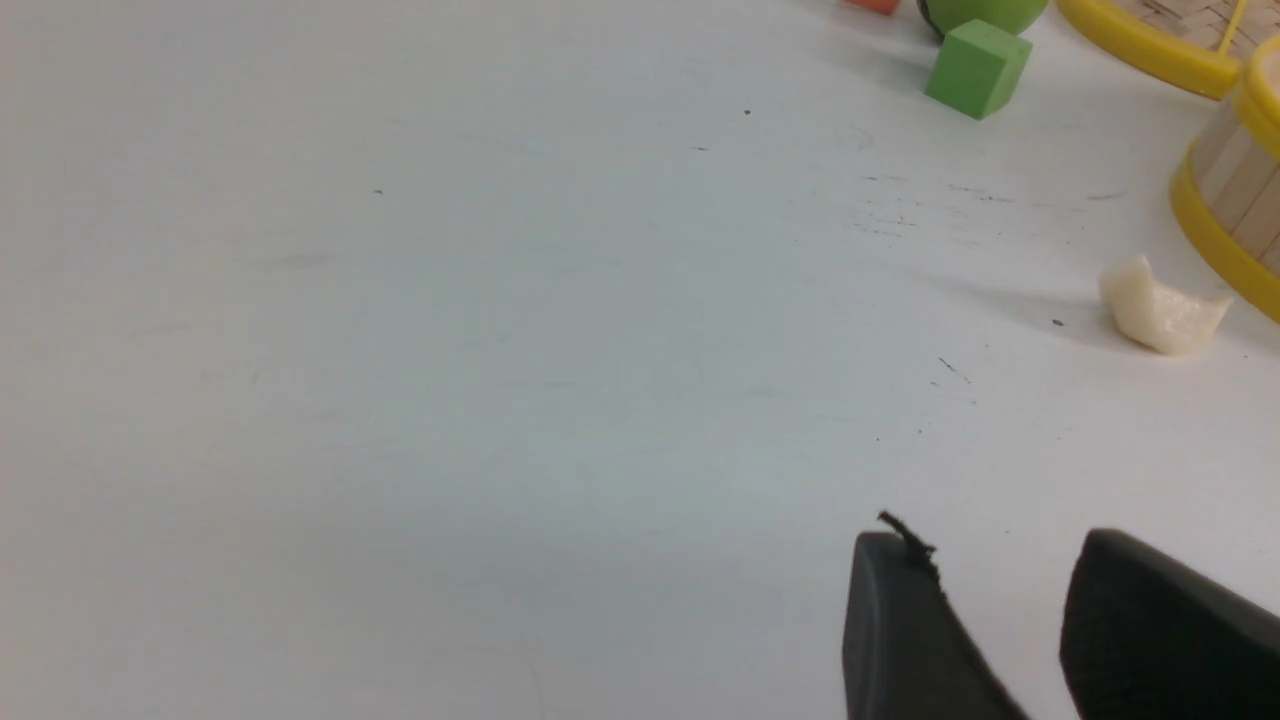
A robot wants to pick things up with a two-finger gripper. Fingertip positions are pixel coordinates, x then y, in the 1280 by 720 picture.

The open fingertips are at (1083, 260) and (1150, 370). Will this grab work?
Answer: Yes

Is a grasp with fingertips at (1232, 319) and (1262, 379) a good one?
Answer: No

